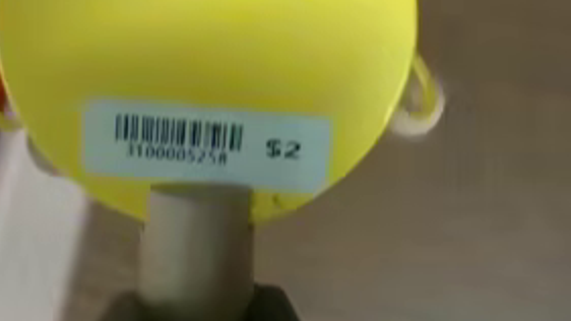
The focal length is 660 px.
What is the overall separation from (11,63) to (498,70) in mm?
249

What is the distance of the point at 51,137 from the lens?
77mm

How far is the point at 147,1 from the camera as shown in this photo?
0.075m

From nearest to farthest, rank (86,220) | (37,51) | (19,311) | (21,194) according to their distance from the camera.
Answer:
(37,51), (21,194), (19,311), (86,220)

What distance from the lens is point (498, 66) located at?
0.291 m

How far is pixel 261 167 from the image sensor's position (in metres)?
0.082

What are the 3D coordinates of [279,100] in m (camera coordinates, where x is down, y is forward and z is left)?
(-0.007, 0.081, 0.001)

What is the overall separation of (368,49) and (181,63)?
2.3cm

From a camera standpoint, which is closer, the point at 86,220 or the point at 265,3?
the point at 265,3

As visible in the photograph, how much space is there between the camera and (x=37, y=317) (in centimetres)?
25.3

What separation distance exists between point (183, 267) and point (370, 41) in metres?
0.036

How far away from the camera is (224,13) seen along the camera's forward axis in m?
0.078

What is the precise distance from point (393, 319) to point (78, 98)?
0.234 metres

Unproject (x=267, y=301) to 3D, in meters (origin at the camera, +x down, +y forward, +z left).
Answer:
(0.017, 0.082, 0.003)

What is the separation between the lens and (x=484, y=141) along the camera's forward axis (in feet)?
0.952

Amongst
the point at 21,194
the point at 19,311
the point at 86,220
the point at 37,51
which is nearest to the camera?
the point at 37,51

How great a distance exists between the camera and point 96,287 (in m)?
0.285

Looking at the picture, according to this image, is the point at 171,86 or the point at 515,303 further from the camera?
the point at 515,303

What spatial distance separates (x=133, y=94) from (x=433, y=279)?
0.760 ft

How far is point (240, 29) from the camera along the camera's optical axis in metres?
0.079

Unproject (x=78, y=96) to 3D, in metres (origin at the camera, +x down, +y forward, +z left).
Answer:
(-0.008, 0.076, 0.025)

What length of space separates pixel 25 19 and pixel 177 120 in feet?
0.072

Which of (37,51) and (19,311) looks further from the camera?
(19,311)
